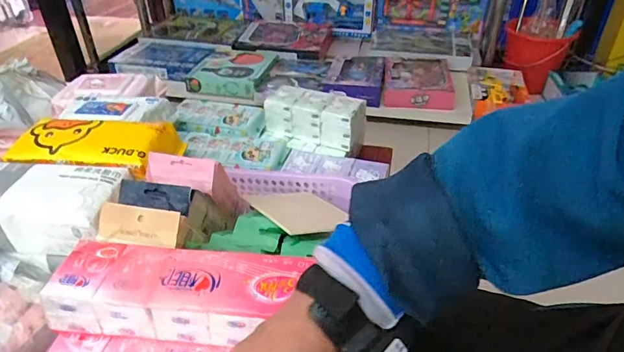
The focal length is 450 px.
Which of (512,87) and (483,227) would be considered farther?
(512,87)

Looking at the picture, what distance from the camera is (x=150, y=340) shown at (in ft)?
1.391

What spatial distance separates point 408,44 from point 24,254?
201.2cm

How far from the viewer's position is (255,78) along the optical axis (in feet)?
7.021

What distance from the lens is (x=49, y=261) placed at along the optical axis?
57.7 cm

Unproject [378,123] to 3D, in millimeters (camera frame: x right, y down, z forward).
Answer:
(272, -214, 1823)

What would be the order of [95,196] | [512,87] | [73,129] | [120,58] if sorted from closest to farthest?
[95,196], [73,129], [512,87], [120,58]

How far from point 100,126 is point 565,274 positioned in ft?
1.984

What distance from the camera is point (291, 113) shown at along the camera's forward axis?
76.5cm

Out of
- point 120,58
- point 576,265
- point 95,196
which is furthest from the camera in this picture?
point 120,58

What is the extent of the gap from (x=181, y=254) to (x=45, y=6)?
7.939 feet

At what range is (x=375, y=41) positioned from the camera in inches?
93.04

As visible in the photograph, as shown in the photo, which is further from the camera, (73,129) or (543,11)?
(543,11)

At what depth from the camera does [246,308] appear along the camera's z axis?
394 millimetres

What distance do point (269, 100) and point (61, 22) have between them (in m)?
2.025

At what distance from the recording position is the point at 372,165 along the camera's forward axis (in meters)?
0.701

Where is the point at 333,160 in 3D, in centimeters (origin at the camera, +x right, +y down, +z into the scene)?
(3.5, -2.6, 72.0)

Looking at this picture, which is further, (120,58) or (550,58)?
(120,58)

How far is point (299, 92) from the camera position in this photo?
2.577ft

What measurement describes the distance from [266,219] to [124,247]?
6.79 inches

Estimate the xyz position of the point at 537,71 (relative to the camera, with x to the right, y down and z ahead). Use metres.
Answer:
(0.972, -0.452, 1.922)

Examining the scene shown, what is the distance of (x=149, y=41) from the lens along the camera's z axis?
2494 millimetres

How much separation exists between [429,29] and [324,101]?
5.624ft
